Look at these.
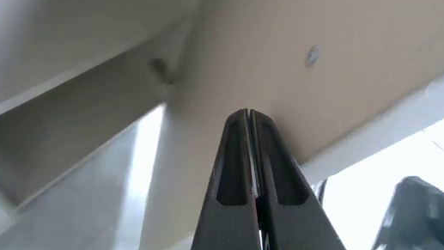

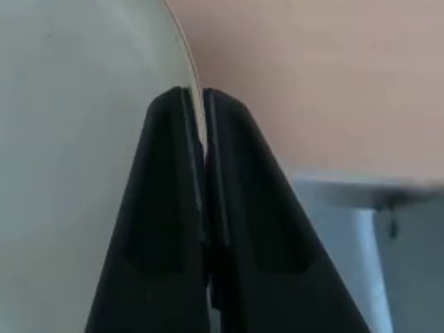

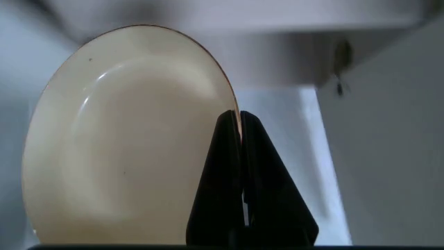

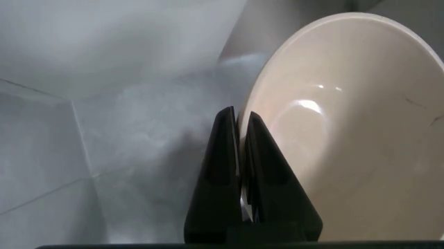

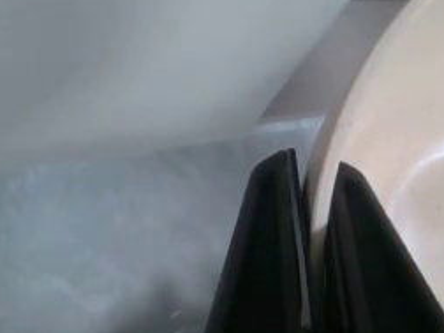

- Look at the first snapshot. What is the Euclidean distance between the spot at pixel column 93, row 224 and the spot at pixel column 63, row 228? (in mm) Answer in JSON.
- {"result_mm": 62}
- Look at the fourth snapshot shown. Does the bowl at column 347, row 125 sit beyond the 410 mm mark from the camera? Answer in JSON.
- {"result": false}
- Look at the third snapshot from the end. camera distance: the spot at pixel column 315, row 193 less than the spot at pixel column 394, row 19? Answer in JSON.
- {"result": false}
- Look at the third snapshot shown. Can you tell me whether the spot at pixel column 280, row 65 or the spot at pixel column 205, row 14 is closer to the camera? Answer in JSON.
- {"result": "spot at pixel column 205, row 14"}
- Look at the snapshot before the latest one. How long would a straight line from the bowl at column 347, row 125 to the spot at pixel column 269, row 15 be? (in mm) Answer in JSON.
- {"result_mm": 660}
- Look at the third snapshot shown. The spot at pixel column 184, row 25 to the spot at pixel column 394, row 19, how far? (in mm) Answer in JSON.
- {"result_mm": 239}
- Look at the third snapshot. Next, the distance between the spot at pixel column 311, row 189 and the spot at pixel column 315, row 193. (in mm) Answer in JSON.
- {"result_mm": 18}
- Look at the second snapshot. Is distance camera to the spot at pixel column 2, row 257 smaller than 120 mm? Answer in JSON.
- {"result": false}
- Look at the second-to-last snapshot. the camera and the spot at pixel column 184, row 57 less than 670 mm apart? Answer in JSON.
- {"result": true}
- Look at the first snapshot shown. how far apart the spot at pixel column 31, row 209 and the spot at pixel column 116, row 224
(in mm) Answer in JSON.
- {"result_mm": 188}
